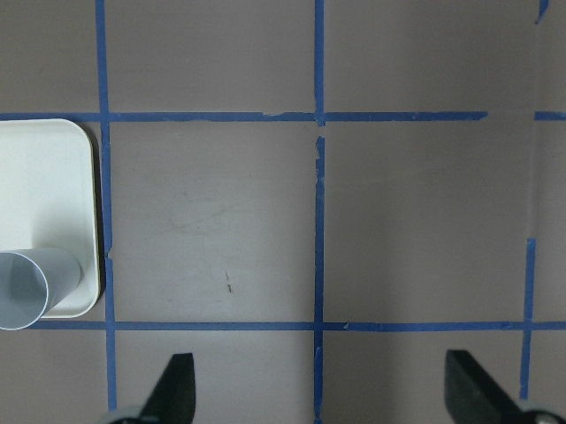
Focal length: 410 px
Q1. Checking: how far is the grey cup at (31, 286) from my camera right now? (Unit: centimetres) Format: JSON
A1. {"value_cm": 45.8}

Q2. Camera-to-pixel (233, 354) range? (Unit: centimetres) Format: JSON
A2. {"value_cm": 48.0}

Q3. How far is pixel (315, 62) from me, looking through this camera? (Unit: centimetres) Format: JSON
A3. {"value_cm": 45.2}

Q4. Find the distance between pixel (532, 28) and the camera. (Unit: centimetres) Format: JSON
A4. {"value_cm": 44.7}

